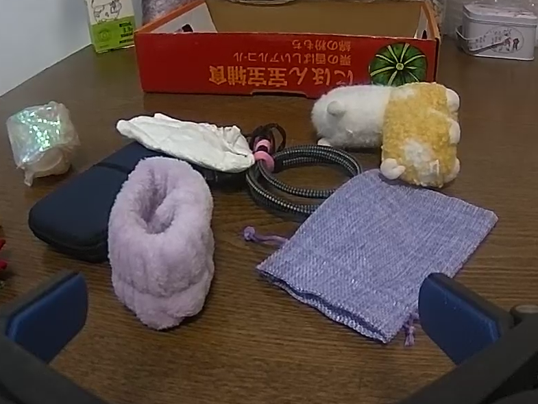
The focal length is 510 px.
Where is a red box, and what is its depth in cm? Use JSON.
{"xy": [213, 46], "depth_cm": 52.0}
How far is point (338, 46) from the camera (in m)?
0.488
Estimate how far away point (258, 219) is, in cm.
33.4
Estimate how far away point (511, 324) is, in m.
0.086
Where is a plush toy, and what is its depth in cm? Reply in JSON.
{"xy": [423, 111], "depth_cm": 34.8}
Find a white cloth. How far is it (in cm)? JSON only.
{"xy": [217, 148], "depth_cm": 36.6}
